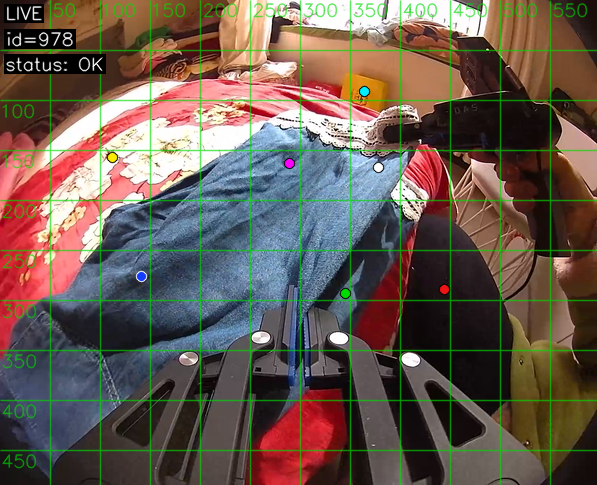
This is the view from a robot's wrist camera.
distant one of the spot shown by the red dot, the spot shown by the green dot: the spot shown by the red dot
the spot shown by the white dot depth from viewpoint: 0.190 m
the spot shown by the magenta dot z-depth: 0.209 m
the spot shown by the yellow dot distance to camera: 0.261 m
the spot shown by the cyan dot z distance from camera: 1.176 m
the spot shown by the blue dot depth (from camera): 0.113 m
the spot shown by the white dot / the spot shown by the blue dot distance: 0.201 m
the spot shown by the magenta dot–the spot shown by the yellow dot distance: 0.298 m
